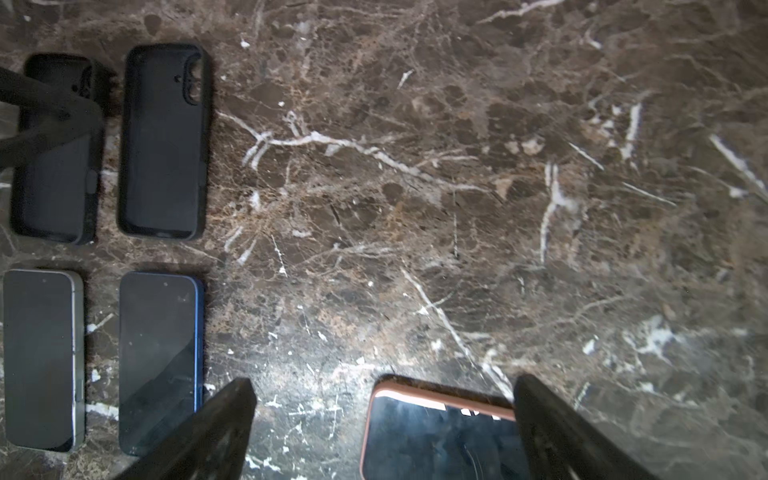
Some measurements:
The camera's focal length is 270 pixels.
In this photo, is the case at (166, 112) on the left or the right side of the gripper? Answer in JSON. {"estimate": "left"}
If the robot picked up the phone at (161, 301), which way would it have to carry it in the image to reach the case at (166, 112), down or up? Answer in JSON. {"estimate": "up"}
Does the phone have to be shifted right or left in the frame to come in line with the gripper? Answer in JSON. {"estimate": "right"}
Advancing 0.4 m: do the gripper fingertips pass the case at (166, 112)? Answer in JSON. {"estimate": true}
